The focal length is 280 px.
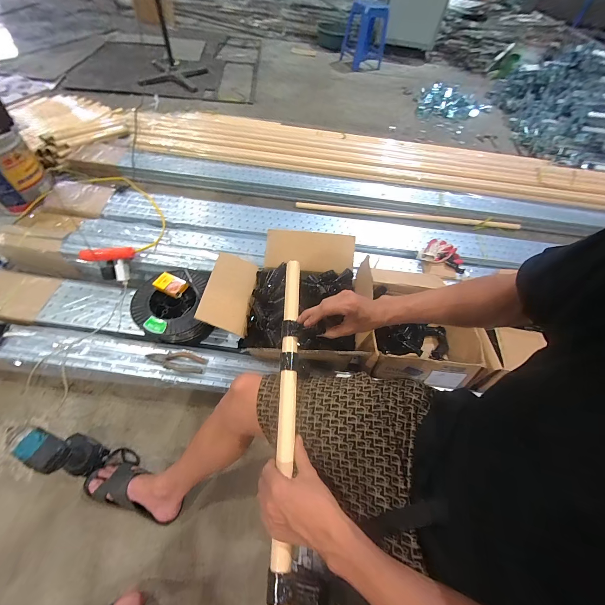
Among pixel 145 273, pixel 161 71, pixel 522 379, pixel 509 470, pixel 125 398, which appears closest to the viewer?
pixel 509 470

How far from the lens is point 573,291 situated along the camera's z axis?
0.361 meters

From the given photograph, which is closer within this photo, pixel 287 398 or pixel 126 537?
pixel 287 398

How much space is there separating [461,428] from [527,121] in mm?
2666

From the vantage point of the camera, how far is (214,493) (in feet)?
2.473

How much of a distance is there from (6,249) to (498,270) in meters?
1.874

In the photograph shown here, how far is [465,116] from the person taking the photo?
2.235 meters

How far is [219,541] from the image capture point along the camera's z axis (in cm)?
70.9

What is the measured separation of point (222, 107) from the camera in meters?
1.974

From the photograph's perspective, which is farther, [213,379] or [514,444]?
[213,379]

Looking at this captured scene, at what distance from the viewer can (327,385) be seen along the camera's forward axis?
49.7 centimetres

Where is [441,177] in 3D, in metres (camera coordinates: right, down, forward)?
(0.735, -0.660, 1.479)

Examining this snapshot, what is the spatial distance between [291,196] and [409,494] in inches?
52.66

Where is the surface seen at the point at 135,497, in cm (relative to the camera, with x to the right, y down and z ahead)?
(-40.6, 47.5, 67.9)

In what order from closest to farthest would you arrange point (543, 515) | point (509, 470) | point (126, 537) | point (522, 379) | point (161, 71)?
point (543, 515) → point (509, 470) → point (522, 379) → point (126, 537) → point (161, 71)

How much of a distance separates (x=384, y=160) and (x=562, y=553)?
1575 mm

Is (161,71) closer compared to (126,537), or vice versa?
(126,537)

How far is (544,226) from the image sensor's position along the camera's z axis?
4.698 ft

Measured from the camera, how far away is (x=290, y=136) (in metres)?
1.544

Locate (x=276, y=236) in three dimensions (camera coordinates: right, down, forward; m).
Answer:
(-0.087, -0.221, 0.933)

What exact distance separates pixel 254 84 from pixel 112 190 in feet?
4.763

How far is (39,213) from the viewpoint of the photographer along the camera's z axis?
3.821 ft

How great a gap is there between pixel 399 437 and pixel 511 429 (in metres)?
0.148
